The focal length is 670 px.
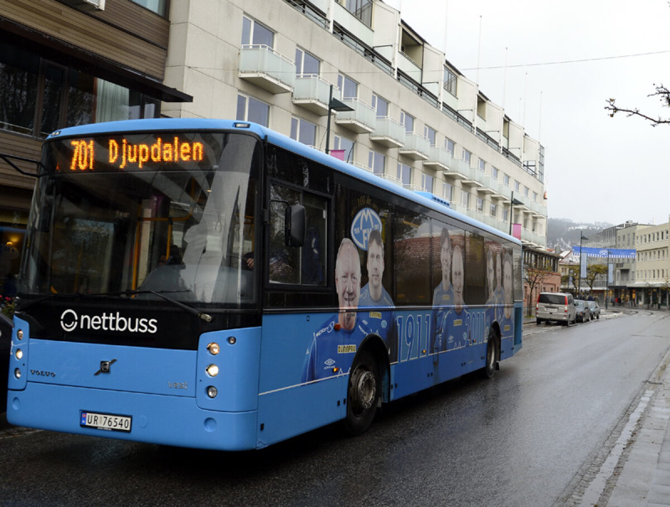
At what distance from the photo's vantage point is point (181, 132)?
18.4ft

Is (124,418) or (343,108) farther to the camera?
(343,108)

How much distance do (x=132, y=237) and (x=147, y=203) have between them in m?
0.31

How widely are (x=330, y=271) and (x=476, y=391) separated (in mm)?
5852

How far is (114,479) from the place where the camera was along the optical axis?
5598 mm

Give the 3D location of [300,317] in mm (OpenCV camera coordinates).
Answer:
(-315, 587, 6109)

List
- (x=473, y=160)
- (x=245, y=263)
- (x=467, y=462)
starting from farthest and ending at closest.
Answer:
1. (x=473, y=160)
2. (x=467, y=462)
3. (x=245, y=263)

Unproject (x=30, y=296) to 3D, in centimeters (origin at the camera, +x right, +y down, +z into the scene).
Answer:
(-267, 38, 584)

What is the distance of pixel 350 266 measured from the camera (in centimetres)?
713

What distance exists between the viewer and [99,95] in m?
18.8

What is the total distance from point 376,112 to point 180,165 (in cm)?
3092

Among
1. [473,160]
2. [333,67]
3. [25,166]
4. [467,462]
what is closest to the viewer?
[467,462]

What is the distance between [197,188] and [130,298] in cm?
107

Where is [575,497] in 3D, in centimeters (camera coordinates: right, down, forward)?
(203, 206, 561)

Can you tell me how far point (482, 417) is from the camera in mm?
9117

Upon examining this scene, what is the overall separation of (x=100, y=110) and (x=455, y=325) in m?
13.0

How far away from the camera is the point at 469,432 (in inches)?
318

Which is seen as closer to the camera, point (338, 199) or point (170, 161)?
point (170, 161)

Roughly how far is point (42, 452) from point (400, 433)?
12.8 feet

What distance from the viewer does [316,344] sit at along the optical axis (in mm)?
6395

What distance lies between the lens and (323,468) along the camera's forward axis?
6.19 metres

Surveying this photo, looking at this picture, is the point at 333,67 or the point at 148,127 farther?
the point at 333,67

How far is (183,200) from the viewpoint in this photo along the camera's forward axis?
214 inches
